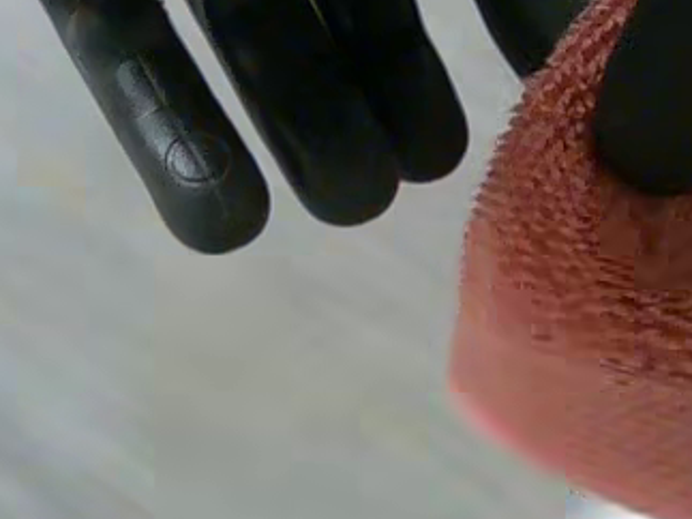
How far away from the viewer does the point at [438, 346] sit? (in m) 0.574 metres
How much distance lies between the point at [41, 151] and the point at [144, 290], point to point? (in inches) 4.4 inches
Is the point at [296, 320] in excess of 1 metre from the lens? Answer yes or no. no
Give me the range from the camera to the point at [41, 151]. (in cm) 56.2 centimetres
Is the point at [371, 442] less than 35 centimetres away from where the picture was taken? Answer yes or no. no
